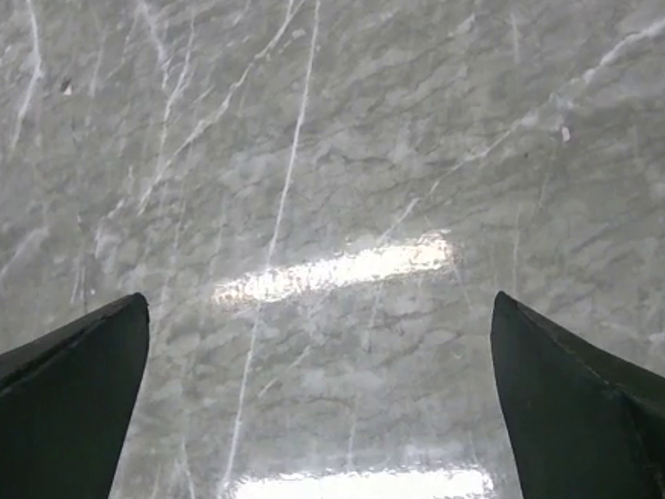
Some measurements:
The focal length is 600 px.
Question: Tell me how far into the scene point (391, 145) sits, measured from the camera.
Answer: approximately 34.0 centimeters

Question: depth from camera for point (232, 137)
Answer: approximately 38.9 centimeters

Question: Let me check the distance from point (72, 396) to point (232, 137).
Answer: approximately 29.7 centimeters

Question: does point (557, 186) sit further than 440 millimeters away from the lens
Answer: no

